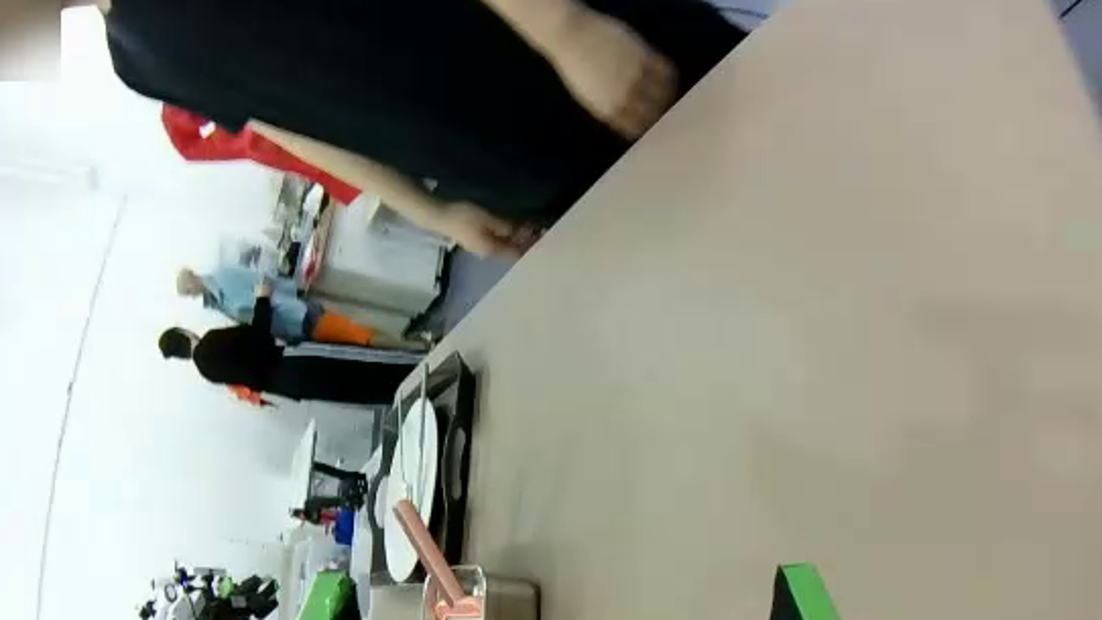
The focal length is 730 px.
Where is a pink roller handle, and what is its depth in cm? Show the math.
Pixel: (430, 555)
Edges: (398, 501), (457, 603)
Size in the image = √((457 − 398)² + (603 − 501)²) = 118 px
Actual size ≈ 11.0 cm
Depth = focal length × actual size ÷ size in the image = 730 × 11.0 ÷ 118 = 68.1 cm
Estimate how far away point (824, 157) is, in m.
0.40
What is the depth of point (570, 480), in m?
0.61
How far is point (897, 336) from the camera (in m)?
0.33
